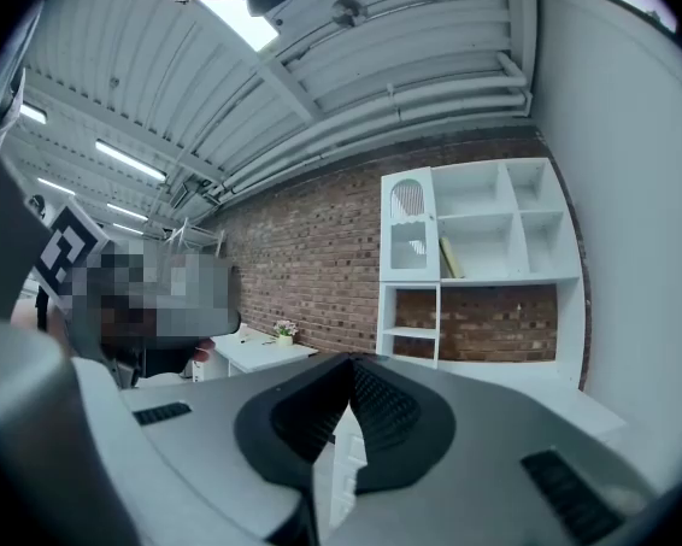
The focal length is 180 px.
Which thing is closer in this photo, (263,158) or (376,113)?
(376,113)

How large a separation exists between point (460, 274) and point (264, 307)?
5.888 ft

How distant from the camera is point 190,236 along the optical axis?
96.22 inches

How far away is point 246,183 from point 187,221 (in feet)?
3.51

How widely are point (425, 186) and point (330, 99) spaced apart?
1395 mm

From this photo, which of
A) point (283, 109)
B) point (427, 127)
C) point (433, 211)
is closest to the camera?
point (433, 211)

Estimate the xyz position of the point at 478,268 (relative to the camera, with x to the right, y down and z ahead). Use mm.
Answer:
(784, -21, 881)

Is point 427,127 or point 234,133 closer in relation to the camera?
point 427,127

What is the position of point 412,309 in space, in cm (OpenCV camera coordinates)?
(46.0, 23.6, 111.4)

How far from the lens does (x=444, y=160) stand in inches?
44.91

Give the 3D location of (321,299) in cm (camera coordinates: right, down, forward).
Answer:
(-16.5, 22.0, 149.6)

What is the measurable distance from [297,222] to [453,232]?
1.45 metres

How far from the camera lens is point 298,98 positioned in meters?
1.18

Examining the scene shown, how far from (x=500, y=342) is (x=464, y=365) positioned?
0.26 m

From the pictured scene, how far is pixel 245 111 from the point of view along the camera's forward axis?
1.43 metres

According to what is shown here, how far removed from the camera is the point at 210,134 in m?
1.70

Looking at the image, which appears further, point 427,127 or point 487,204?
point 427,127

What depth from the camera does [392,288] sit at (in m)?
1.04

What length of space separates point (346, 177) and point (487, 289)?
1484 mm

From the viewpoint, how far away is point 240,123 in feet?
5.22

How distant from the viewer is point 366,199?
4.746 feet

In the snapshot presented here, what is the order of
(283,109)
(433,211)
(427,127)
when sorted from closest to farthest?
(433,211)
(427,127)
(283,109)

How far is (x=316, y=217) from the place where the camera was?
1.70 m
